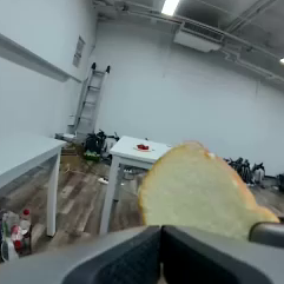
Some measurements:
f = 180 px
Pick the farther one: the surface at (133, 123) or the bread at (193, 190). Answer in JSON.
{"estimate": "surface at (133, 123)"}

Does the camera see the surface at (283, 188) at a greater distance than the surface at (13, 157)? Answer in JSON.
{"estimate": true}

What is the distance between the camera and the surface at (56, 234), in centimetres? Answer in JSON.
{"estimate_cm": 122}

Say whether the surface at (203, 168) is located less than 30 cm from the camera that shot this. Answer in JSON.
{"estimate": true}

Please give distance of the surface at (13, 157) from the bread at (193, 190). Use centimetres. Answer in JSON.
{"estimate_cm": 78}

